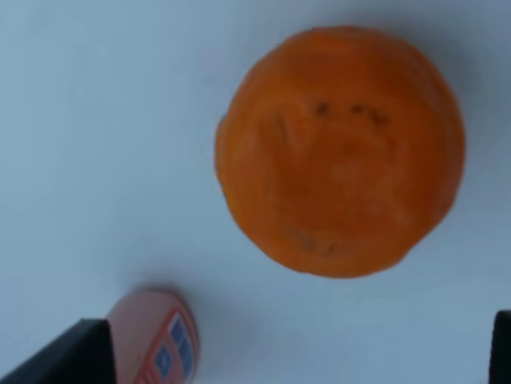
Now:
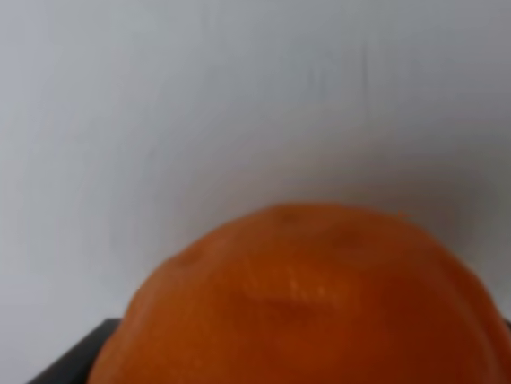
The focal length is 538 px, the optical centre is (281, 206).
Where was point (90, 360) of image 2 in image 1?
on the gripper
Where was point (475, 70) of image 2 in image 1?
out of view
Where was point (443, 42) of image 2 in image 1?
out of view
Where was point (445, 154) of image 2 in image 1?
[427, 12]
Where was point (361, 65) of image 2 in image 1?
out of view
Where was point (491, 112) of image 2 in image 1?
out of view
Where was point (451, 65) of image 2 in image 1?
out of view
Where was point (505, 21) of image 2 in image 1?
out of view
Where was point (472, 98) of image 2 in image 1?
out of view
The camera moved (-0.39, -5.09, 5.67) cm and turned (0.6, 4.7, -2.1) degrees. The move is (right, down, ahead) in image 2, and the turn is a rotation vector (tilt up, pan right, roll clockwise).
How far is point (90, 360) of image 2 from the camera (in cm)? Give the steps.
In image 1: it moves with the camera, so can't triangulate
Depth by eye ≈ 10.5 cm
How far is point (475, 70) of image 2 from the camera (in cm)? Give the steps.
In image 1: out of view, so can't triangulate
Depth by eye ≈ 13.1 cm
